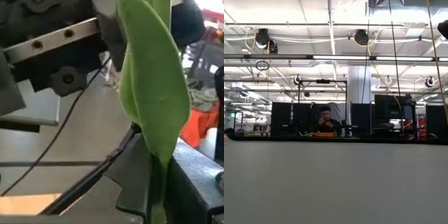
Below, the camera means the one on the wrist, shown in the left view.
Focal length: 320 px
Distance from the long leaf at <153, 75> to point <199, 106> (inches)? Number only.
105.2
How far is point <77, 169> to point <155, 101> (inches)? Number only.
100.2
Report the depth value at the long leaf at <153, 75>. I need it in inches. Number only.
3.3
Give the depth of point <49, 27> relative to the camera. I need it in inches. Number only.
7.7
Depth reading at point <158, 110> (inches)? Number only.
3.4
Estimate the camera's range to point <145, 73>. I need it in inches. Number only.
3.3
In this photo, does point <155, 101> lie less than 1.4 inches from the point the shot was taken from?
No
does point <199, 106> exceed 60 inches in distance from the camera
Yes
